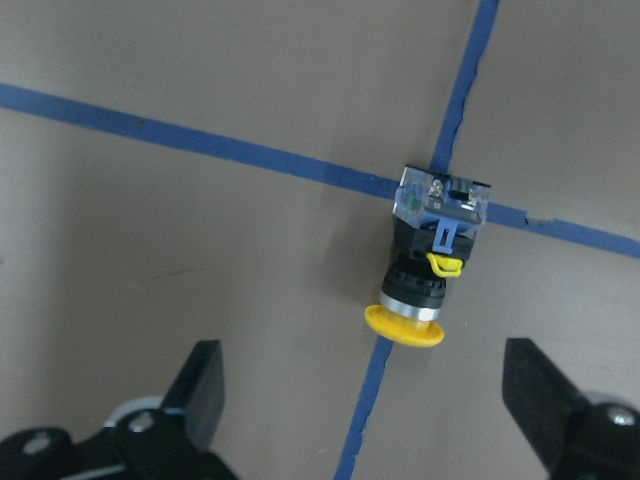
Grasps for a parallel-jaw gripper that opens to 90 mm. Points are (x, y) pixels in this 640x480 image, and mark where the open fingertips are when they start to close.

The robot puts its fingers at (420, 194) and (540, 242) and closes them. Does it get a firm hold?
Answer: No

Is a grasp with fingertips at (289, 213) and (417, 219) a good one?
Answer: No

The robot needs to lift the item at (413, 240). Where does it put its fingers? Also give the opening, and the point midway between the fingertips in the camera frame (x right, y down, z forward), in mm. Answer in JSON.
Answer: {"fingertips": [[357, 244], [477, 256]], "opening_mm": 61, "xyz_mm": [43, 6, 224]}

